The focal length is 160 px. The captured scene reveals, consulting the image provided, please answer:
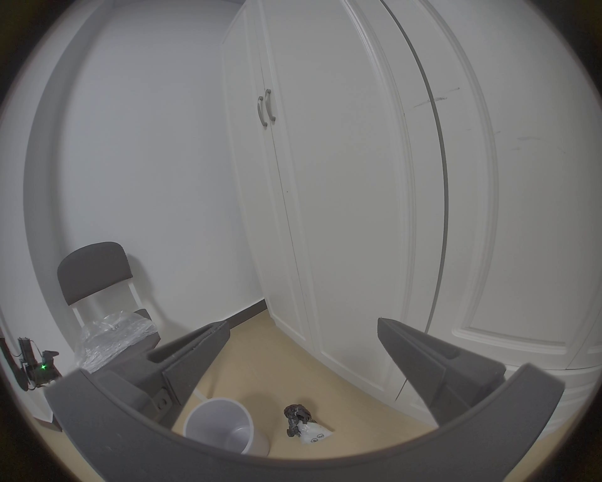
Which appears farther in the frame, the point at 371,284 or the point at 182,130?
the point at 182,130

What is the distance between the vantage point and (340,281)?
1.313ft

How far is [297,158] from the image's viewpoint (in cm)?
38.1

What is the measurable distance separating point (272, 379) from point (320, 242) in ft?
2.319

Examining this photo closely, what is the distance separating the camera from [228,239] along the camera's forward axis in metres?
0.954

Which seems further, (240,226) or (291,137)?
(240,226)

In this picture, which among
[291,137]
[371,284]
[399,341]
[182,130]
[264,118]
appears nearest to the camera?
[399,341]

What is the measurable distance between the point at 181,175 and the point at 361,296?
3.293ft

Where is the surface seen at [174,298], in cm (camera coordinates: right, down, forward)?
(-73.0, 33.3, 75.4)

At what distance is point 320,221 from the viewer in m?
0.391

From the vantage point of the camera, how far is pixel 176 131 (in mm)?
652

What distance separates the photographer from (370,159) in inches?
9.84

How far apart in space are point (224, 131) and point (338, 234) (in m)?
0.988

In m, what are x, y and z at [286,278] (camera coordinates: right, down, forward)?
(-0.055, 0.144, 0.618)

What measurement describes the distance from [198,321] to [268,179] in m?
0.958

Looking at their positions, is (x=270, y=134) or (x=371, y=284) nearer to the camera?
(x=371, y=284)

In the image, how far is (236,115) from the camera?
0.549 metres

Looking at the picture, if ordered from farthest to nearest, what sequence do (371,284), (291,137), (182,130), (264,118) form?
1. (182,130)
2. (264,118)
3. (291,137)
4. (371,284)

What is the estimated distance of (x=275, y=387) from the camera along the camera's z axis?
0.572m

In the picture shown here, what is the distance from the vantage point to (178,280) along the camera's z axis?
30.27 inches

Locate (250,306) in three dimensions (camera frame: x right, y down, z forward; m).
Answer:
(-0.362, 0.473, 1.091)

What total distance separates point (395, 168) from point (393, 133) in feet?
0.181

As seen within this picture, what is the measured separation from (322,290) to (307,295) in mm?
99
